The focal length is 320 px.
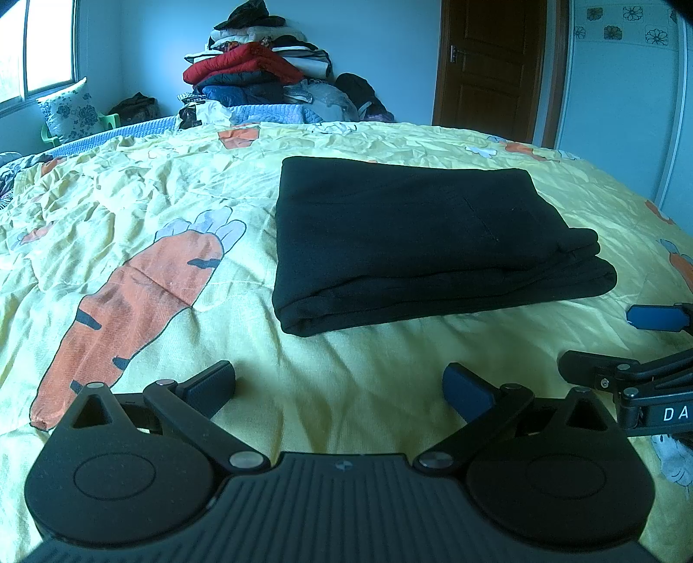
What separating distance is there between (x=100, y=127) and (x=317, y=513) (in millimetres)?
2368

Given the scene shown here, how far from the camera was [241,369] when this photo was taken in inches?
5.71

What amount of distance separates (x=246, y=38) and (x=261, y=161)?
1749mm

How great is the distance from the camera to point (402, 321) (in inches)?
6.83

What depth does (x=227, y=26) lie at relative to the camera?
1.359 meters

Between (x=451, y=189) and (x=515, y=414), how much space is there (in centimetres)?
23.4

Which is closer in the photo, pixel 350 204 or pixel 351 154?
pixel 350 204

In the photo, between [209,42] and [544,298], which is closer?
[544,298]

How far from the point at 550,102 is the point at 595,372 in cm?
158.2

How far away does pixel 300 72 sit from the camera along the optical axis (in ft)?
5.300

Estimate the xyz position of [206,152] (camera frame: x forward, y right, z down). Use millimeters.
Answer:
(443, -218, -221)

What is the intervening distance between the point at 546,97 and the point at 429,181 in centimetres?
241.0

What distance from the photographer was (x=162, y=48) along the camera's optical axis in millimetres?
1685

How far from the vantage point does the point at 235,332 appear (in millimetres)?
162

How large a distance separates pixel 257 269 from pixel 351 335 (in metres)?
0.078

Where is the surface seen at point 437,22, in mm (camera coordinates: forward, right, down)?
(1639, 656, -1937)

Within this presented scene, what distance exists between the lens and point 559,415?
0.067m

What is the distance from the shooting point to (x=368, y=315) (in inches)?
6.49

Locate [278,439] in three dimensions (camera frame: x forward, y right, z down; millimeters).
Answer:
(120, -27, 59)

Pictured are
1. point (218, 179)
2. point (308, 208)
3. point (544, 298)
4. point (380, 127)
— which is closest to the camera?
point (544, 298)

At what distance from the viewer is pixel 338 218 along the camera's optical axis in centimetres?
21.8

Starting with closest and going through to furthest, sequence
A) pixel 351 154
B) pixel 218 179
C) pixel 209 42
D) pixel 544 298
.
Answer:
pixel 544 298 → pixel 218 179 → pixel 351 154 → pixel 209 42

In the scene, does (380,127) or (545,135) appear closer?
(380,127)
